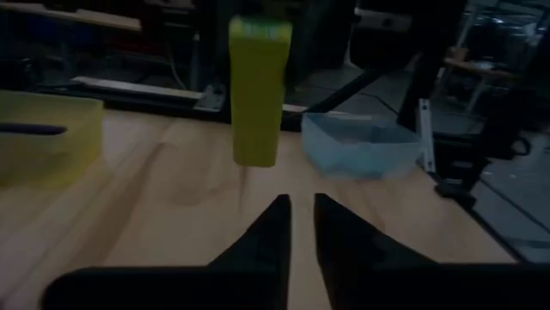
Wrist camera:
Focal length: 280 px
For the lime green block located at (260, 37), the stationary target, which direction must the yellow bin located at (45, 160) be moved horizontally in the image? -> right
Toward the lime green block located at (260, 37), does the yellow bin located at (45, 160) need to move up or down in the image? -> up
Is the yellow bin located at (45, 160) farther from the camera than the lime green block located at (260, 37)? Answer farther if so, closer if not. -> farther
